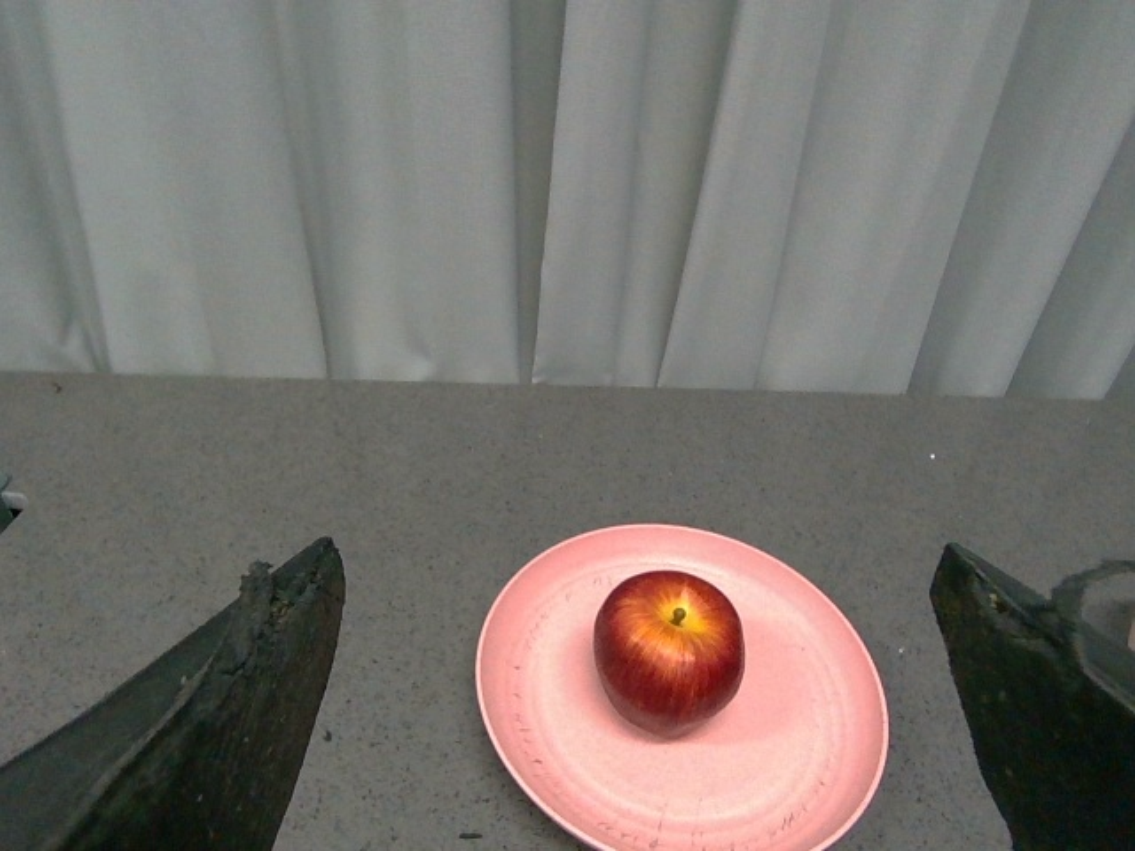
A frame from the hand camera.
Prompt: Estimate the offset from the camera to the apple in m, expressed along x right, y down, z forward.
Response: (0.051, 0.105, 0.353)

